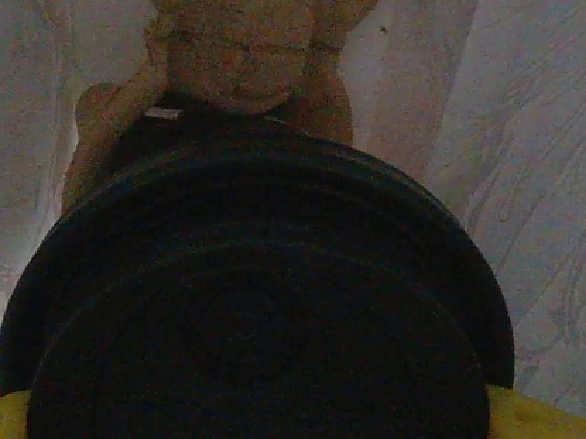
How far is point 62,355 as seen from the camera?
6.8 centimetres

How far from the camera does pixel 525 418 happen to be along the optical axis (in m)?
0.08

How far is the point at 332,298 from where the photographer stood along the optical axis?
70 mm

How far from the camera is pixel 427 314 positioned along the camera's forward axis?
7.2 centimetres

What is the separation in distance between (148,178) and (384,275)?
0.108 feet

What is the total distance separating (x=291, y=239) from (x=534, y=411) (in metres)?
0.04

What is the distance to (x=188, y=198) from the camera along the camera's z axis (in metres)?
0.07

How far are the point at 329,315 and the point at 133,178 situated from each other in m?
0.03

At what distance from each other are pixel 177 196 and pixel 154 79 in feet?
0.11

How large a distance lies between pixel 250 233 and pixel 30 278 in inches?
1.35

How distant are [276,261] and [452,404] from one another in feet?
0.10

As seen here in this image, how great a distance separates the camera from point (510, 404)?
8.3cm

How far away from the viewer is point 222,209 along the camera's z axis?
7.3 cm

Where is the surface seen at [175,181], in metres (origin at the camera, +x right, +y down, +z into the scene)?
(-0.016, -0.005, 0.073)

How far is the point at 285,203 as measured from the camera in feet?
0.24

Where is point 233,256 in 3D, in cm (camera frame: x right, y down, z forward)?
(-0.7, 0.4, 6.6)

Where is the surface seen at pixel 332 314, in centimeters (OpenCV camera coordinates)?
(0.5, 1.2, 7.1)

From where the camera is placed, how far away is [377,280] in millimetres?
69
